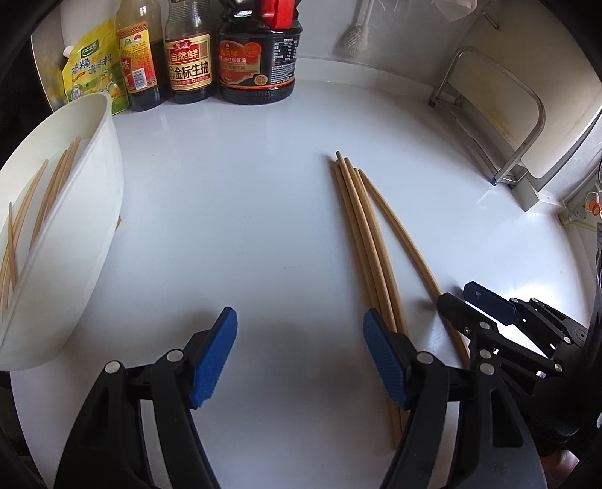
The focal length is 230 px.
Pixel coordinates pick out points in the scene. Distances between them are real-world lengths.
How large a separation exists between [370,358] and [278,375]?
2.34 inches

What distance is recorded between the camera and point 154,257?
0.143 m

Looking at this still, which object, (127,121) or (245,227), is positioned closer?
(245,227)

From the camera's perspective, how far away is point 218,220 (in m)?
0.163

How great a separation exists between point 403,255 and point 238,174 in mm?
152

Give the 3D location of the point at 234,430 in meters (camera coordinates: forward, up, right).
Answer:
(0.103, -0.106, -0.040)

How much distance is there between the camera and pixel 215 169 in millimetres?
186

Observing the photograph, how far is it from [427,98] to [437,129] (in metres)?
0.116

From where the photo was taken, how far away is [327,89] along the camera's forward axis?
0.287 meters

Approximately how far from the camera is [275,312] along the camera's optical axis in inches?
5.52

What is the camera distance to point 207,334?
0.297ft

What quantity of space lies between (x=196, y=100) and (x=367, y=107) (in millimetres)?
239

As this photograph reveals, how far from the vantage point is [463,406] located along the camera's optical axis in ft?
0.185

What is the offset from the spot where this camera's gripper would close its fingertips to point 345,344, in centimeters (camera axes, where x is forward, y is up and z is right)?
(0.6, -2.4, 2.8)

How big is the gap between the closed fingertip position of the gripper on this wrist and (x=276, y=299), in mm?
21

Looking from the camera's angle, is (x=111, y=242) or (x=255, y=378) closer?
(x=255, y=378)

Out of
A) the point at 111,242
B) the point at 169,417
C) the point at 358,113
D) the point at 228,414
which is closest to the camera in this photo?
the point at 169,417

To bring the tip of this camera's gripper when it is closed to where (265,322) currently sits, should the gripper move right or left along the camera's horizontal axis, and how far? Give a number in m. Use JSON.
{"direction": "left", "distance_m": 0.021}

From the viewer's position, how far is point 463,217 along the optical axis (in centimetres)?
20.6

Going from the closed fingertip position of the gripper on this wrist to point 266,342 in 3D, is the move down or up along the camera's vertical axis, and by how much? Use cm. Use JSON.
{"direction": "down", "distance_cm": 2.0}

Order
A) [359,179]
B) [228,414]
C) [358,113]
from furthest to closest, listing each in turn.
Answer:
[358,113] > [359,179] > [228,414]

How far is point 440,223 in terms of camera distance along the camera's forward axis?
0.194 m

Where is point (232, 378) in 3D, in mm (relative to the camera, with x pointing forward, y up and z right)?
(118, -75, -40)

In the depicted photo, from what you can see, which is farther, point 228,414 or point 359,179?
point 359,179

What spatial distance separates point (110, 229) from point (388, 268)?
209 millimetres

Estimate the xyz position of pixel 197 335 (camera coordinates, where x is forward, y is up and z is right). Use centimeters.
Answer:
(8.9, -3.7, -4.5)

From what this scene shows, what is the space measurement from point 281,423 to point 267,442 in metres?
0.016
